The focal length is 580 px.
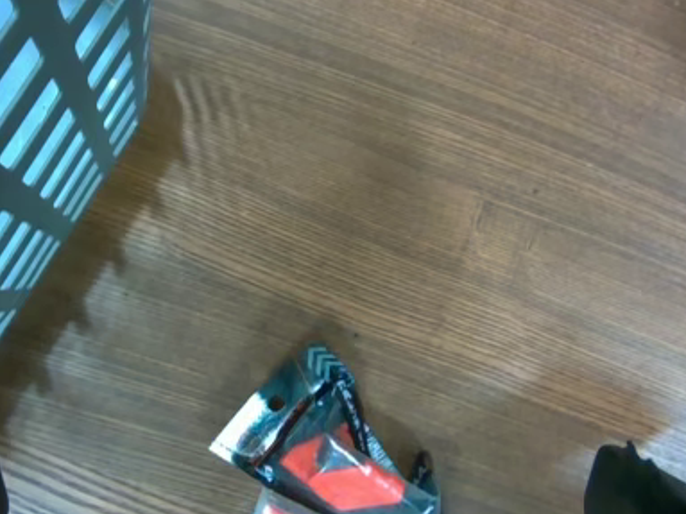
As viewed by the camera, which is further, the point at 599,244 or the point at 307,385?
the point at 599,244

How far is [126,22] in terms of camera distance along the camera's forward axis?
17.9 cm

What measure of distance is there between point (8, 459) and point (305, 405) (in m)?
0.156

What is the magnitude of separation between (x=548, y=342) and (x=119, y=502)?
26.1 centimetres

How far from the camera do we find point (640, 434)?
0.363m

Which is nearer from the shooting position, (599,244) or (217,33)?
(217,33)

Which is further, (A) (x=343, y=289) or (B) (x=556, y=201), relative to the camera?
(B) (x=556, y=201)

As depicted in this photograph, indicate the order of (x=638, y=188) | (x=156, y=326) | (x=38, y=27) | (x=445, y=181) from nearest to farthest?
(x=38, y=27) < (x=156, y=326) < (x=445, y=181) < (x=638, y=188)

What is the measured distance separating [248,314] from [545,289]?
0.180m

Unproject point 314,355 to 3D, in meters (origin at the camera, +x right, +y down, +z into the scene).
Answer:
(-0.016, 0.052, 0.305)

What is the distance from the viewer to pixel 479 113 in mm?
365

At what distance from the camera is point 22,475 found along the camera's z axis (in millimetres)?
283

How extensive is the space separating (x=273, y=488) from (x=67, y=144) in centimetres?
20.9

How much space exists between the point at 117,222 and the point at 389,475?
19.6cm

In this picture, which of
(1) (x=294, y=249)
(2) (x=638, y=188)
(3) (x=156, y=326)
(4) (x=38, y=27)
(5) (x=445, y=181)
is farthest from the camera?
(2) (x=638, y=188)

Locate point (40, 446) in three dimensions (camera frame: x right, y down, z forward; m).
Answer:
(-0.158, 0.099, 0.287)

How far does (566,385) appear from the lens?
356 mm

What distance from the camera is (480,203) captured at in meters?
0.358

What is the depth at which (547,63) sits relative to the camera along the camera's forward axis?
37.9cm

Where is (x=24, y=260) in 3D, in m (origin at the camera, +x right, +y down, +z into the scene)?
(-0.121, 0.001, 0.211)

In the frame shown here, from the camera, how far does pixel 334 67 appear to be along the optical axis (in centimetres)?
34.8

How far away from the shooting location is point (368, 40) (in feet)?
1.164

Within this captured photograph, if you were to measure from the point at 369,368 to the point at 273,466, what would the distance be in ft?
0.249
